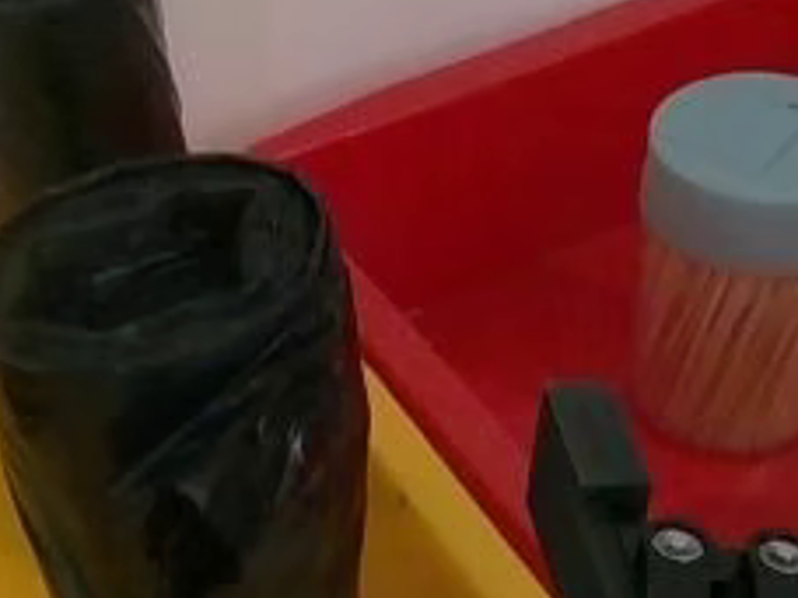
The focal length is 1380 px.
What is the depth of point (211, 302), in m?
0.159
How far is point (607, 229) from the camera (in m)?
0.415
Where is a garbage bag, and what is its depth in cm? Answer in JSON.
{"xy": [155, 323], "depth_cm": 15.7}
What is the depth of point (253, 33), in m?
0.341
